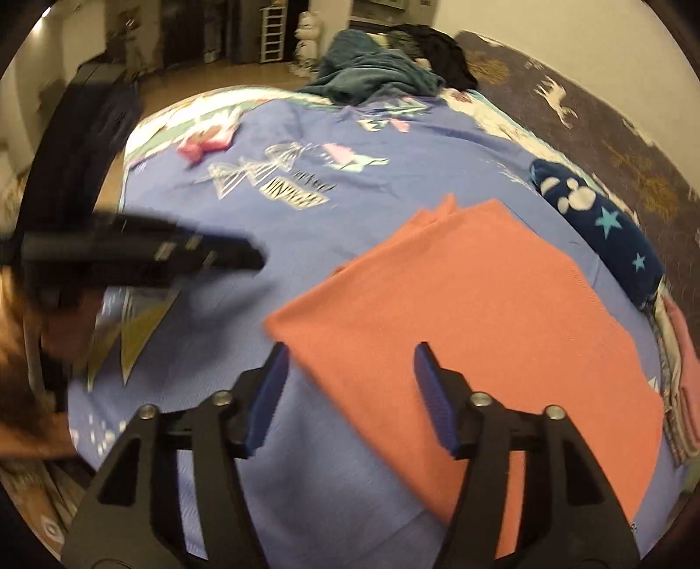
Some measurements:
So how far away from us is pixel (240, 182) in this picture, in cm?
39.5 cm
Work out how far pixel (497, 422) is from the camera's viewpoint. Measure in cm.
6.2 cm
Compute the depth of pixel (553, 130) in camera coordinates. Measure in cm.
70.8 cm
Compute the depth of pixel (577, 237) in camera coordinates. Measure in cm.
29.2 cm
